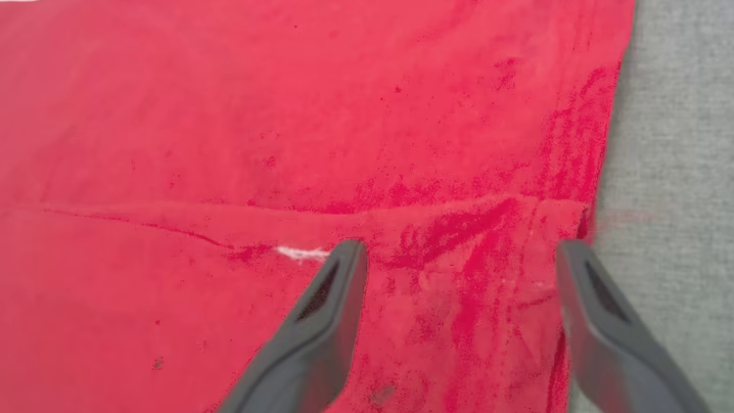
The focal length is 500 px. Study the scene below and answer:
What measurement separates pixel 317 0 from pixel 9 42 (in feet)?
0.75

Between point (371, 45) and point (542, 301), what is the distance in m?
0.13

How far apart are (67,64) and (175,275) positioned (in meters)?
0.18

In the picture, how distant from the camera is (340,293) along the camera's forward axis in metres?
0.09

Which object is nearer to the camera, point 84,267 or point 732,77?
point 732,77

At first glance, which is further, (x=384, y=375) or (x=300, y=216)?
(x=300, y=216)

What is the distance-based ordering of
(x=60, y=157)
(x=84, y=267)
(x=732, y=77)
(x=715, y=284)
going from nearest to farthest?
1. (x=715, y=284)
2. (x=732, y=77)
3. (x=84, y=267)
4. (x=60, y=157)

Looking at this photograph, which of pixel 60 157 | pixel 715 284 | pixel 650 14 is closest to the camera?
pixel 715 284

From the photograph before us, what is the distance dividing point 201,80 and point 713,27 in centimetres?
20.5

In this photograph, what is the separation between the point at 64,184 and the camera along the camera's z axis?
23.7cm

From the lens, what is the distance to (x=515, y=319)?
0.406 ft

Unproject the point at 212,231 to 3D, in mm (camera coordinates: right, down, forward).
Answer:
(-52, 9, 181)

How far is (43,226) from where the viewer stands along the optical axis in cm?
21.5

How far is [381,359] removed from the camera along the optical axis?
13.4 centimetres

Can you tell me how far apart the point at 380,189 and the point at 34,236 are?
0.14 m

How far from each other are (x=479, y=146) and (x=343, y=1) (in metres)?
0.11

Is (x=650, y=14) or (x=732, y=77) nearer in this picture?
(x=732, y=77)

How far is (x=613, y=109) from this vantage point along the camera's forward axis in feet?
0.48

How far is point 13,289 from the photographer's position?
0.678ft

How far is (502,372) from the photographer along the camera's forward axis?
0.393 ft

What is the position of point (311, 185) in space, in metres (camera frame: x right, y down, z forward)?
(-0.019, -0.007, 0.178)

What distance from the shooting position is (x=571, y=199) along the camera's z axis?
0.13m

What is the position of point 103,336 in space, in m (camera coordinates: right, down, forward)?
(-0.086, 0.043, 0.179)
